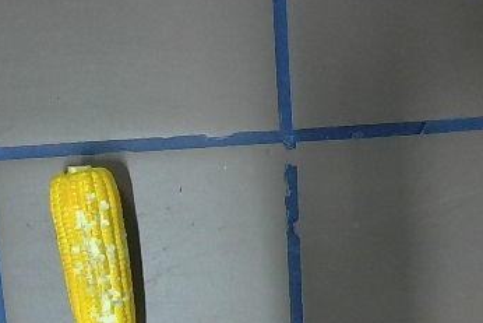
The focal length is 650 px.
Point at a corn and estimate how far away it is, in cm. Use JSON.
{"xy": [84, 199], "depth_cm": 46.1}
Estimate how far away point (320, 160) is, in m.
0.495
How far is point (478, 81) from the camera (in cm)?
48.1
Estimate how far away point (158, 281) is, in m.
0.518
